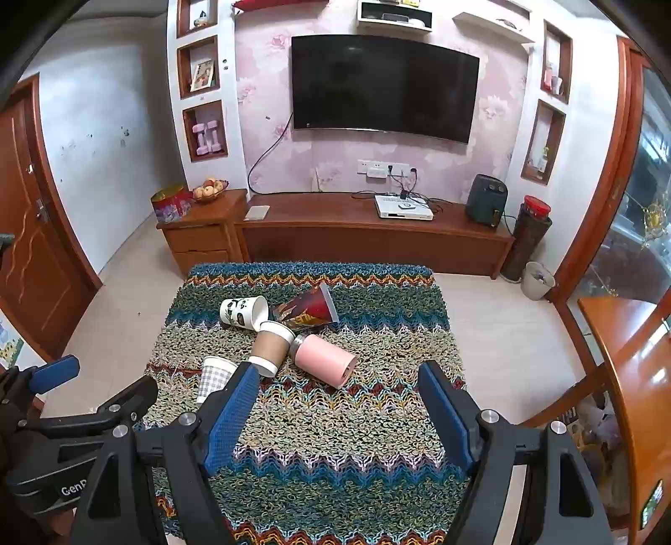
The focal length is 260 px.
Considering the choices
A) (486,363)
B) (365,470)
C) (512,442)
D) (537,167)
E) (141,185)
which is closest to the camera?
(512,442)

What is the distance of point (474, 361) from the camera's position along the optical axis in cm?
118.1

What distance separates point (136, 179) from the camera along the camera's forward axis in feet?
5.756

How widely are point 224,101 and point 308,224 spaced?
936 millimetres

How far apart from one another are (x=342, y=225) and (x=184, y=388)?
1155 mm

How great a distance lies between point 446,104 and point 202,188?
1520mm

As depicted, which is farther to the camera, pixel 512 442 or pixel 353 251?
pixel 353 251

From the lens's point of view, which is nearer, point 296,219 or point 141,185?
point 296,219

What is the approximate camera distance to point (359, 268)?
2.123ft

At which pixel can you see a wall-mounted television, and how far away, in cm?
(384, 85), 106.8 cm

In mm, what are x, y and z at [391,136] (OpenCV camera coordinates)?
(317, -970, 1333)

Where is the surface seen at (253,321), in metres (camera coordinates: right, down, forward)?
(-0.165, 0.050, 0.477)

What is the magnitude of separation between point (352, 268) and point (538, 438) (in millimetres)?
602

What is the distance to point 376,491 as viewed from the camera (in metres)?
0.308

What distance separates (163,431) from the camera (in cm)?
6.5

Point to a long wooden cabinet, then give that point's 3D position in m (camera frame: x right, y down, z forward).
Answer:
[373, 234], at (0.188, -0.341, 1.404)

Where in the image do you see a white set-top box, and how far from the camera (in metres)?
[402,207], 1.417 metres

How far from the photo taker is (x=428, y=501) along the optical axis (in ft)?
0.942

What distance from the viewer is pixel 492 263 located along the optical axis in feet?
5.059

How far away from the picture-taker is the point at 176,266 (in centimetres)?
164.1
